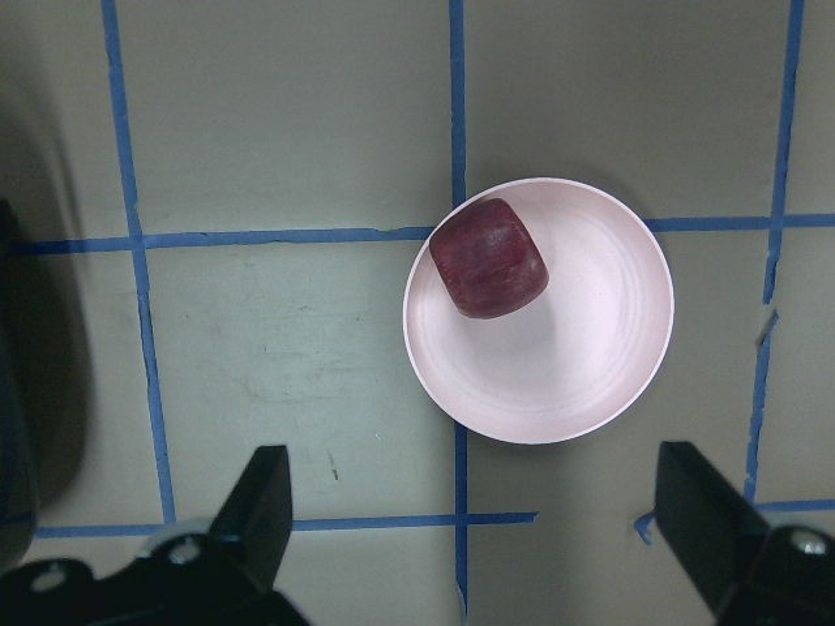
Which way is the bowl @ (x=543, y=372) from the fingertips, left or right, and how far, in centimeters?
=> right by 7.1
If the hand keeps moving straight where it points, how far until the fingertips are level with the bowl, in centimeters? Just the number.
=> 30.6
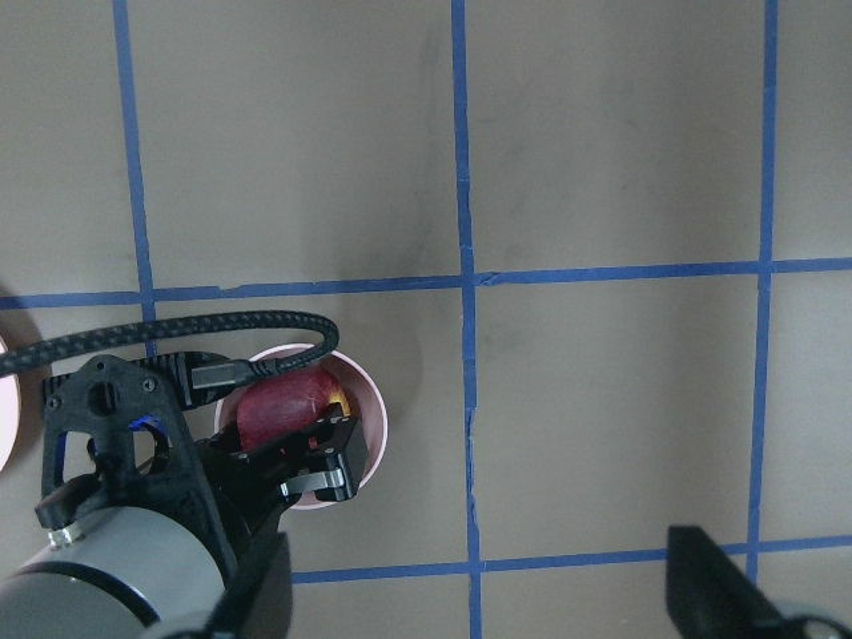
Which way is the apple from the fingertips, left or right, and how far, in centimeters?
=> left by 10.9
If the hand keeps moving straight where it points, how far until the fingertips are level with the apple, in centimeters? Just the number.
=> 24.1
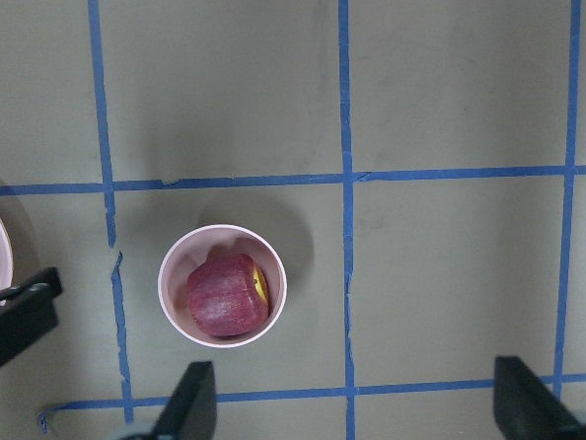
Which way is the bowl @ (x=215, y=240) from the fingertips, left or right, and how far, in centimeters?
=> left by 11.8
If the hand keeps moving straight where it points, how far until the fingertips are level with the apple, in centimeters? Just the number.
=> 25.6
